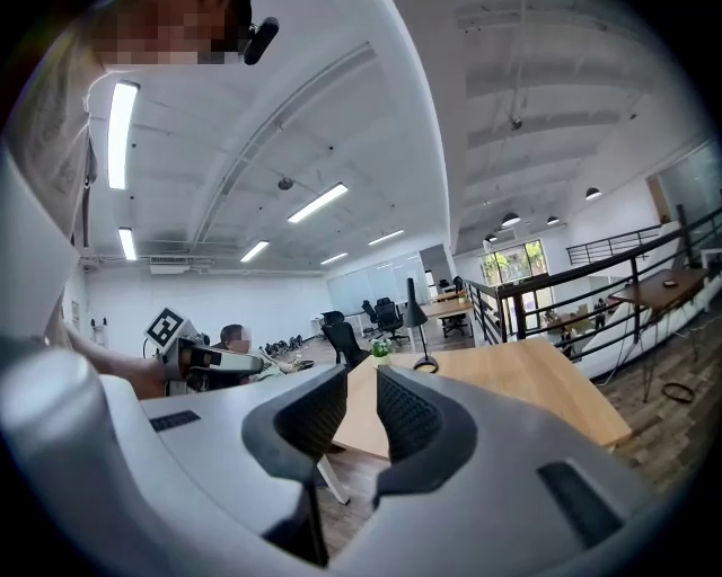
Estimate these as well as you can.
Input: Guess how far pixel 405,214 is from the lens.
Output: 536.3 cm
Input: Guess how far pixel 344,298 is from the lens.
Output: 663.5 cm
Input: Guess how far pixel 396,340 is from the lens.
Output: 374.7 cm
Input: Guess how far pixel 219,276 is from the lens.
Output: 431.5 cm
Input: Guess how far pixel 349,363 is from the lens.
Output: 192.7 cm
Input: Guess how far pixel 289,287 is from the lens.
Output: 619.0 cm
